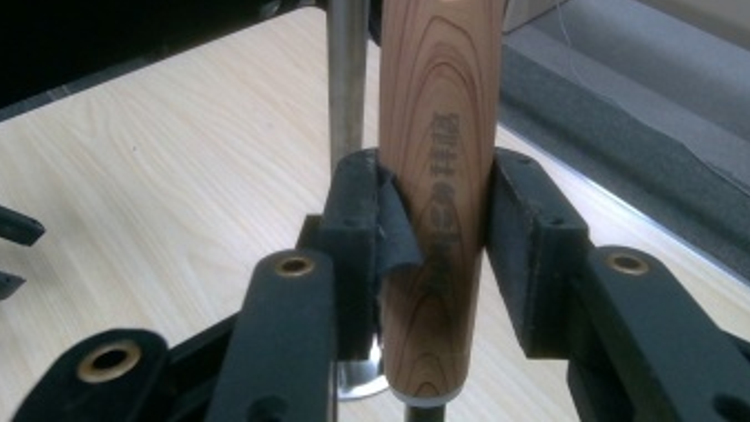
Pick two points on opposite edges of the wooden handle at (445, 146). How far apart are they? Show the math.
Real size ~ 2.2 cm
Opposite edges: (380, 145), (493, 148)
Apparent size = sqrt((493 - 380)**2 + (148 - 145)**2) = 113 px
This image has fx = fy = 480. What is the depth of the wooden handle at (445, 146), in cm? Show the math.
Distance = focal length * real size / apparent size = 480 * 2.2 / 113 = 9.3 cm
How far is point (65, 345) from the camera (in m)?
0.367
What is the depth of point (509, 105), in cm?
171.7
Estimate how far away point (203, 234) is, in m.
0.439
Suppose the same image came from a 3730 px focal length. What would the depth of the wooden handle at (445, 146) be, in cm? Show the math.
Distance = focal length * real size / apparent size = 3730 * 2.2 / 113 = 72.6 cm
